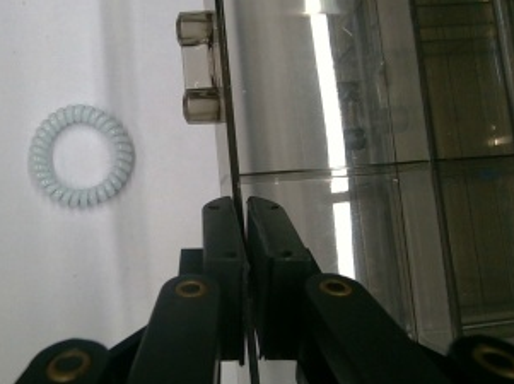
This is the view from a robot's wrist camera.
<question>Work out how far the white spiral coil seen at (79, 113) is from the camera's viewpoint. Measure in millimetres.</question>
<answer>Somewhere near 195 mm.</answer>
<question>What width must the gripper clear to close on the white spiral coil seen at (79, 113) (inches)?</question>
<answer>2.1 in or so.</answer>
